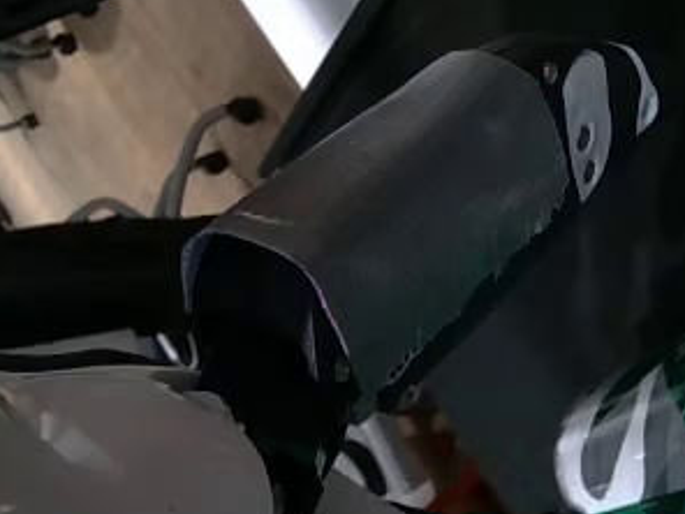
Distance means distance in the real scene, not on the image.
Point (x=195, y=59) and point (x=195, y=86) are 0.11 metres apart.
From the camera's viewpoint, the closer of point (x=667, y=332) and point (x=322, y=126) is point (x=667, y=332).
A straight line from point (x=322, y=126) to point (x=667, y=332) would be 0.16 metres long.
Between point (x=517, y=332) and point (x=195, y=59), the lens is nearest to point (x=517, y=332).
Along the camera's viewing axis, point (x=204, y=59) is 2.17 metres out.
